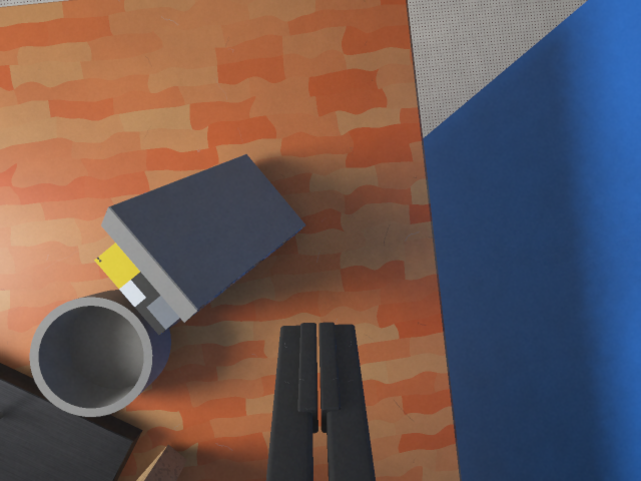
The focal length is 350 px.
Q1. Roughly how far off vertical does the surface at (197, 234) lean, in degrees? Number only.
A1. 41

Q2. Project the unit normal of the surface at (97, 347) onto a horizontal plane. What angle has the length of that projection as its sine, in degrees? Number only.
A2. 0

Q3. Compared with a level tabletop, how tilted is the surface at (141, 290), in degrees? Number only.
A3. 0

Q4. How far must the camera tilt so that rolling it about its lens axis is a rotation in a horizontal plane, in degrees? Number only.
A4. 2

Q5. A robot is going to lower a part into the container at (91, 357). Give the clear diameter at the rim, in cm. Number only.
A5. 5.9

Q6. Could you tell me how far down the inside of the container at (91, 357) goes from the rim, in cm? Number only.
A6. 2.5

